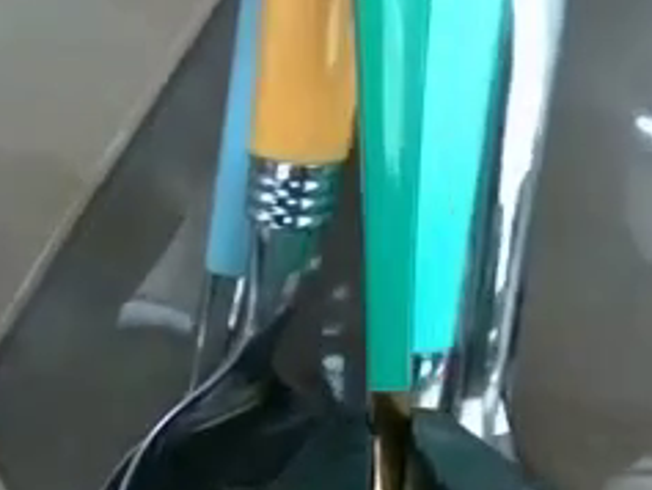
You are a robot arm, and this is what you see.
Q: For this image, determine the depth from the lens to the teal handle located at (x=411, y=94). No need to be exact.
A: 10 cm.
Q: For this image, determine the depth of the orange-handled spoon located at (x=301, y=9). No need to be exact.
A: 11 cm.
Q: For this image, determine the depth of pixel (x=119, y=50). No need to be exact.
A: 15 cm.
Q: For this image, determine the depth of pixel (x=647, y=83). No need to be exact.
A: 14 cm.
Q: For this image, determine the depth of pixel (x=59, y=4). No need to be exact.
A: 15 cm.
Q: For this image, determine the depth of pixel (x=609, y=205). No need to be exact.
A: 14 cm.
